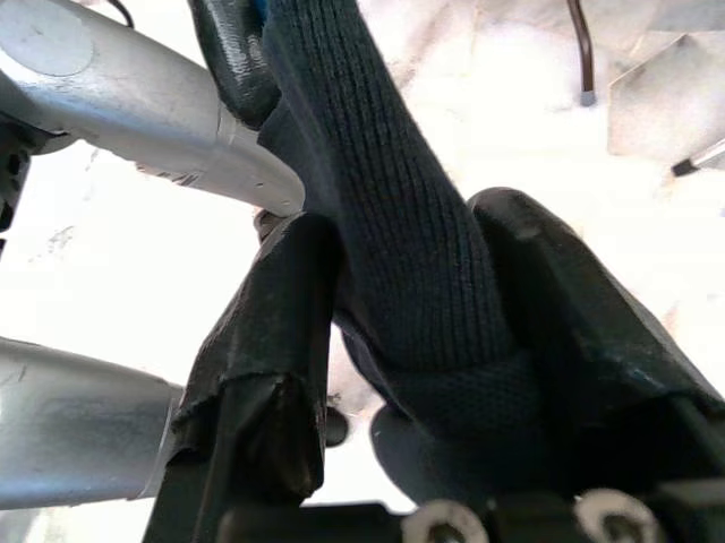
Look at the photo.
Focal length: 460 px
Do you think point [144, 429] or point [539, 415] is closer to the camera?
Point [539, 415], by the look of it.
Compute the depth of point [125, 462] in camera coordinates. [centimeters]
I'd say 27.9 cm.
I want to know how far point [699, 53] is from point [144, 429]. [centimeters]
The distance is about 90.1 cm.
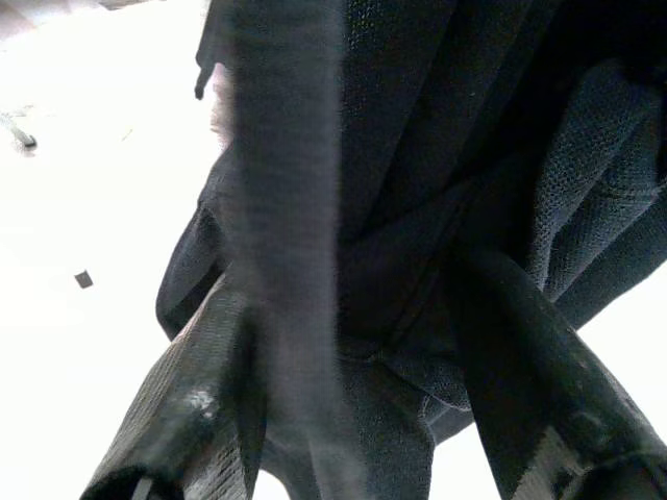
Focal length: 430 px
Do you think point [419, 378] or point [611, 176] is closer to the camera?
Point [611, 176], by the look of it.
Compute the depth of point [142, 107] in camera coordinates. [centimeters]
I'd say 113.6 cm.
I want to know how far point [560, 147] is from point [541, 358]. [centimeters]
The distance is about 4.7 cm.
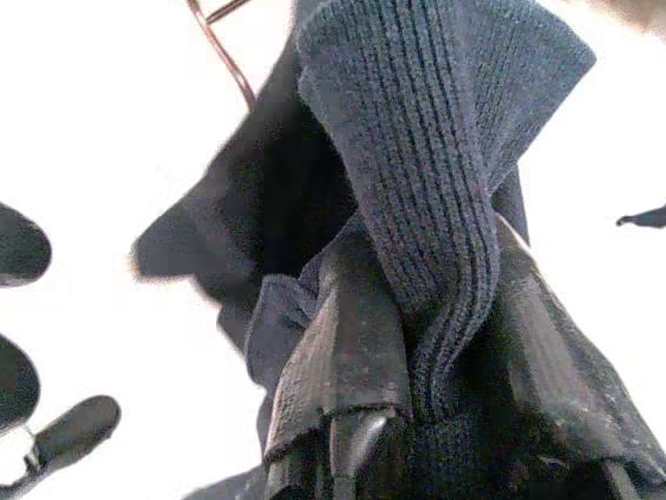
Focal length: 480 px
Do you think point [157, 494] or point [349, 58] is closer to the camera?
Point [349, 58], by the look of it.
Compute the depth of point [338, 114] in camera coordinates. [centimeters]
I'd say 6.2 cm.
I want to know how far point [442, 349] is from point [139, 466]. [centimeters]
The distance is about 70.2 cm.
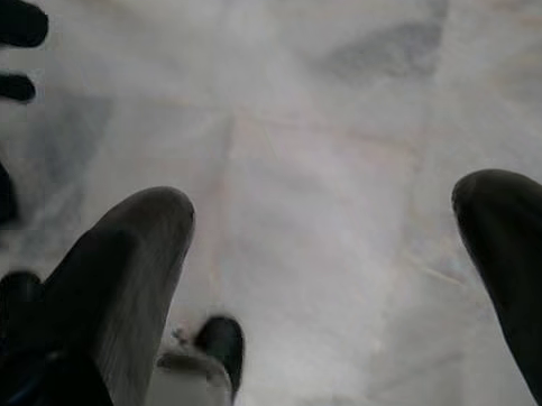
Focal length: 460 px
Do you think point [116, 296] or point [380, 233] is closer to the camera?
Point [116, 296], by the look of it.
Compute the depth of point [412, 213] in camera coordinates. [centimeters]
I'd say 68.0 cm.
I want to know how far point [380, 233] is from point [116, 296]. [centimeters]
The distance is about 64.2 cm.
